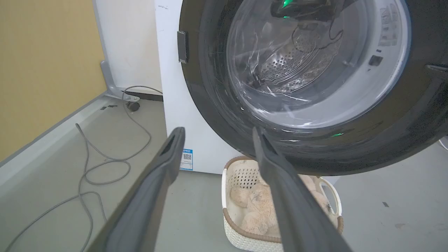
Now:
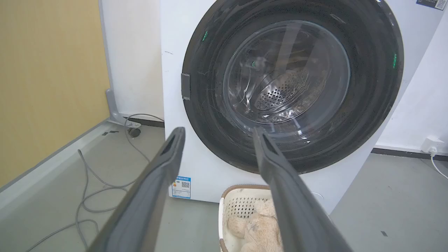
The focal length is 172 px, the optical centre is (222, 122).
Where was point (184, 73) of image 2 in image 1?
[180, 31]
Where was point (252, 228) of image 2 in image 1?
[255, 197]
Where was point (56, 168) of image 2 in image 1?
[56, 143]
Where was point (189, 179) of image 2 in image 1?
[190, 151]
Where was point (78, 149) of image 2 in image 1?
[76, 124]
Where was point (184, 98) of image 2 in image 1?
[182, 61]
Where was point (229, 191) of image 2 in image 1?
[232, 163]
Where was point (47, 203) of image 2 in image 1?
[49, 177]
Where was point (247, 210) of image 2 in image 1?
[249, 181]
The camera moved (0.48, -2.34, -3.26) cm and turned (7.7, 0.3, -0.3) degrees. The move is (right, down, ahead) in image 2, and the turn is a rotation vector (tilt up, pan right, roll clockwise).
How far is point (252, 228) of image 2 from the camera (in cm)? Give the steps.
Same point in image 1: (255, 197)
Lens distortion: small
With the camera's turn undone = (255, 197) rotated by (-7.7, -0.3, 0.3) degrees = (256, 227)
Parallax in x = 256 - 252 = 4 px, too small to triangulate
Estimated depth ~ 50.0 cm
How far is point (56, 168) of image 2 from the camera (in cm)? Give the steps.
Same point in image 1: (56, 143)
Lens distortion: too large to triangulate
Estimated depth ~ 75.0 cm
